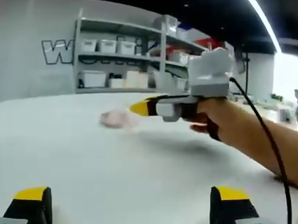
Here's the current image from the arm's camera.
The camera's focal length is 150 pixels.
Question: The surface at <93, 64> from the white table at pixel <114, 173>, distance? A rough figure will do. Say it as you would aloud.
Answer: two hundred seventy-eight centimetres

Question: The surface at <154, 135> from the surface at <47, 91>, distance? A rough figure will do. Say it as you would aloud.
Answer: one hundred twenty centimetres

Question: The surface at <69, 17> from the surface at <104, 119>, distance? A rough figure will do. Say it as you would aloud.
Answer: two hundred eighty-two centimetres

Question: The surface at <161, 19> from the surface at <15, 80>, distance? A rough figure will do. Say it as you would aloud.
Answer: three hundred six centimetres

Question: For this photo, is the surface at <69, 17> or the white table at pixel <114, 173> closer to the camera?
Answer: the white table at pixel <114, 173>

